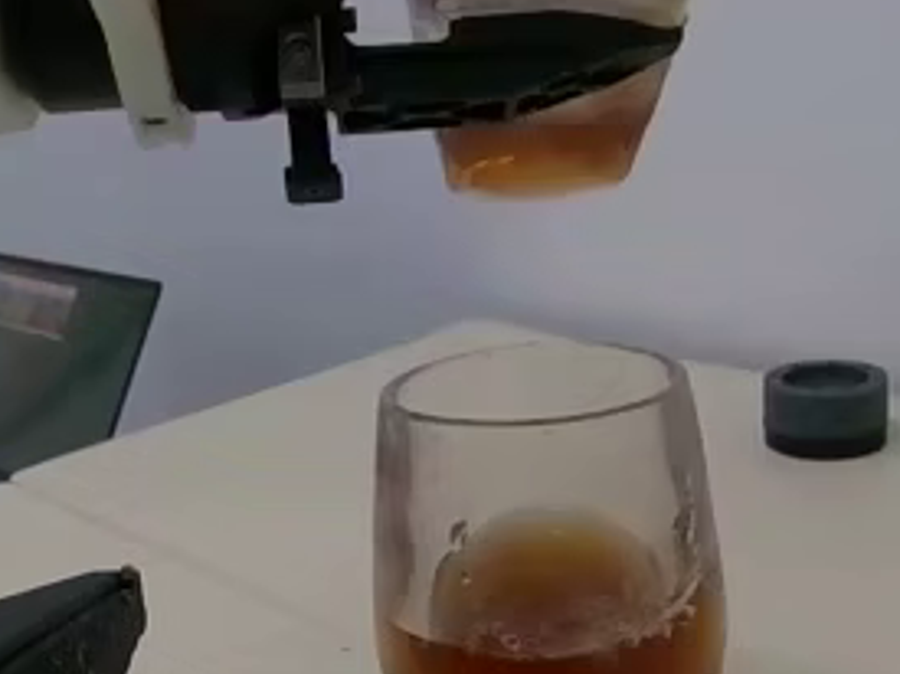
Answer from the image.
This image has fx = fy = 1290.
What's the grasp width for the small dark cap at (x=829, y=407)? Roughly is fine.
=> 60 millimeters
What's the camera's distance to the small dark cap at (x=829, y=407)? Roughly is fine.
=> 636 millimeters
What is the Euclidean distance between the small dark cap at (x=829, y=407) and the drink at (x=541, y=148)? Roughly is fine.
=> 392 millimeters
